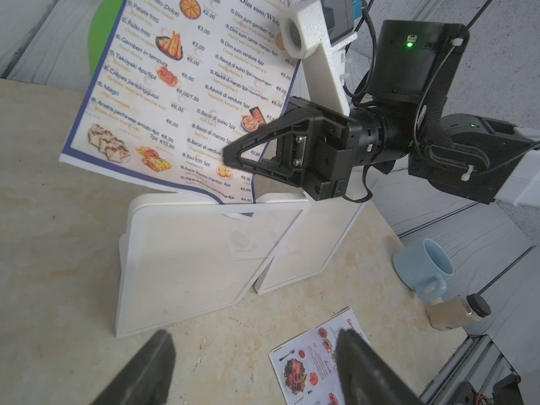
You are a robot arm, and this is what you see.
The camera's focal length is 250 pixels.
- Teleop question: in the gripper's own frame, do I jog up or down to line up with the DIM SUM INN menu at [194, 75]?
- up
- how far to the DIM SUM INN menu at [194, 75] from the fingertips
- approx. 16.6 cm
